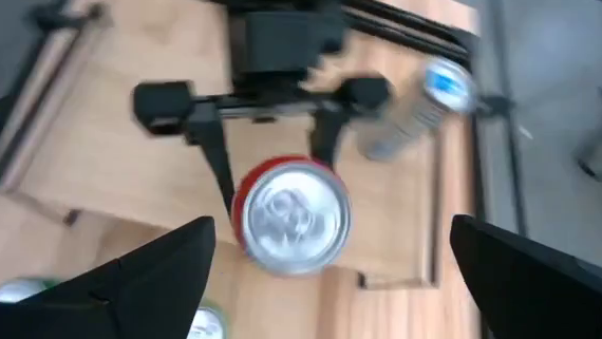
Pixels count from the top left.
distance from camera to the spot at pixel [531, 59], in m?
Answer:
2.123 metres from the camera.
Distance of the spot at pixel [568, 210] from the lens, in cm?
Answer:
Around 177.7 centimetres.
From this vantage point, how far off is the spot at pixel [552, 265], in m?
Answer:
Its depth is about 0.068 metres.
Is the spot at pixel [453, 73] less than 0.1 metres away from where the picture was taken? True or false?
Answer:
false
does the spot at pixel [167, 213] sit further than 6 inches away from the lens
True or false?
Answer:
true
